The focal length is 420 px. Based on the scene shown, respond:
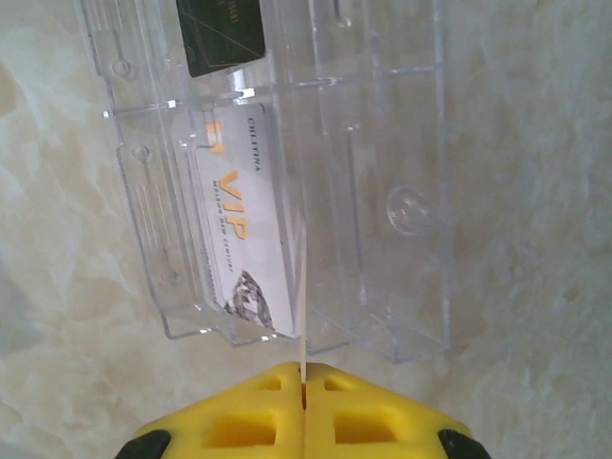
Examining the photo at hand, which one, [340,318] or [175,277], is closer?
[175,277]

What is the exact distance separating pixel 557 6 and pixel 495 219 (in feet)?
0.459

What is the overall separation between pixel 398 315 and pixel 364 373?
0.142 feet

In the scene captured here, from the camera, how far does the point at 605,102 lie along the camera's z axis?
302mm

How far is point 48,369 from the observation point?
0.196 metres

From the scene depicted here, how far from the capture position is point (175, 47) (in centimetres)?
18.6

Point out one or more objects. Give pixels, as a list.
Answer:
- clear transparent plastic tray [384, 181]

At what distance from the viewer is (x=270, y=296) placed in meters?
0.161

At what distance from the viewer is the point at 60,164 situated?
0.179 meters

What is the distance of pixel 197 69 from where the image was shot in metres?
0.162

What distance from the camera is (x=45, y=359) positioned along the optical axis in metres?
0.194

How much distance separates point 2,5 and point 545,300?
0.375 metres

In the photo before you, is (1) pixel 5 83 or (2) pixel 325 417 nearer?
(2) pixel 325 417

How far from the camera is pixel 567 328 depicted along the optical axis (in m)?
0.345

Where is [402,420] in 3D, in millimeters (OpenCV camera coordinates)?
(15, 31, 67)

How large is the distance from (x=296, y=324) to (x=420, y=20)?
18.1 cm

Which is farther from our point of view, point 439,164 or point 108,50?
point 439,164

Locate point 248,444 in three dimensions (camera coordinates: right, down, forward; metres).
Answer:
(-0.010, 0.037, 0.071)
